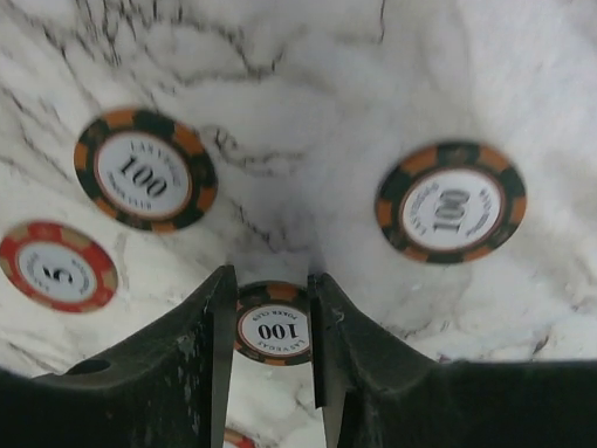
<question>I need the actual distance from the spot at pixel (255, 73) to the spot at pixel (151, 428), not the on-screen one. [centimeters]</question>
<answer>around 8.1 cm</answer>
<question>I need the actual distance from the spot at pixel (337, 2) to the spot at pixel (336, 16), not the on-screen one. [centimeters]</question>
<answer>around 0.3 cm</answer>
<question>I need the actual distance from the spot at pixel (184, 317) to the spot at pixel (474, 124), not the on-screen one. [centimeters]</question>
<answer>around 8.4 cm</answer>
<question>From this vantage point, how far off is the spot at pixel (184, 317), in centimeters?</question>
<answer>around 10.3 cm</answer>
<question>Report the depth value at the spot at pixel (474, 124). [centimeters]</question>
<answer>around 11.5 cm</answer>
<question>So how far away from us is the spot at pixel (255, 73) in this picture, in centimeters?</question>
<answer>around 11.1 cm</answer>
